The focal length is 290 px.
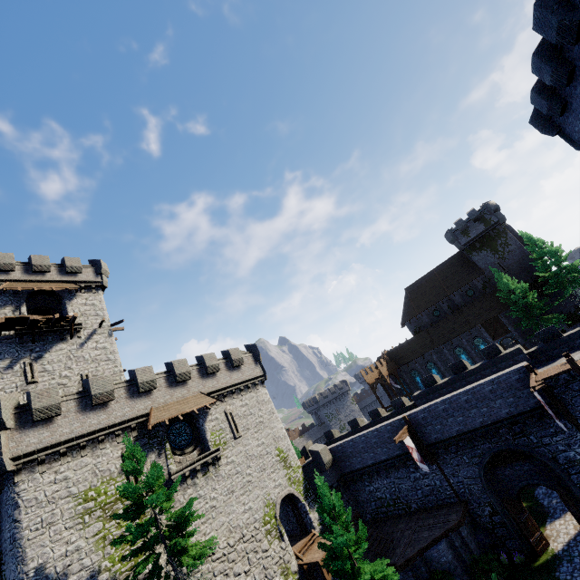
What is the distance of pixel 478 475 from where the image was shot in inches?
859

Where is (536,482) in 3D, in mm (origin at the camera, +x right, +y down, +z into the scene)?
(17260, 13510, 20344)

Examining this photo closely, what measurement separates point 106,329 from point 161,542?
1971cm

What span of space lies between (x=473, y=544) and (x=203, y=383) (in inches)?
921

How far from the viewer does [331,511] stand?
18.0 m

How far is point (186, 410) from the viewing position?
74.0 feet

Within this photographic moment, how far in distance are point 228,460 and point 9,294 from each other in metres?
23.8

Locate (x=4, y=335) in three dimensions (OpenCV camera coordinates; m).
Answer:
(-22.98, 3.68, 23.31)

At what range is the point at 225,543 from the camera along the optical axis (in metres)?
19.8

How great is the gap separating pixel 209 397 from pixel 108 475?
8368 millimetres

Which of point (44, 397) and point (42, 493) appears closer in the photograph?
point (42, 493)

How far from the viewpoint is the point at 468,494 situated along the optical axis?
22297 mm

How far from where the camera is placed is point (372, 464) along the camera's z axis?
2658cm

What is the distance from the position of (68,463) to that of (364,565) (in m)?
18.3

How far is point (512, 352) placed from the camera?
23062mm

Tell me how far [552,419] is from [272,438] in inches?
843

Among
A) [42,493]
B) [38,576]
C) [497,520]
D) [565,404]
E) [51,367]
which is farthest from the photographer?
[51,367]

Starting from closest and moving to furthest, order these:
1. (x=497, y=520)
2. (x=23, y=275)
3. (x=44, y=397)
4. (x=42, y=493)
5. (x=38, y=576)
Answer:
(x=38, y=576) → (x=42, y=493) → (x=44, y=397) → (x=497, y=520) → (x=23, y=275)

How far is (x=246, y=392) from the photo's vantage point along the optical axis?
28.5 metres

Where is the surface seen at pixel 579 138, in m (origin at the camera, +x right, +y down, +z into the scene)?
(16.19, -8.49, 16.22)

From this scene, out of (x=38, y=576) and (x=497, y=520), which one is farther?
(x=497, y=520)

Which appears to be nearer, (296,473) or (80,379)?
(80,379)

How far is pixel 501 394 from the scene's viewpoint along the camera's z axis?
2058 cm
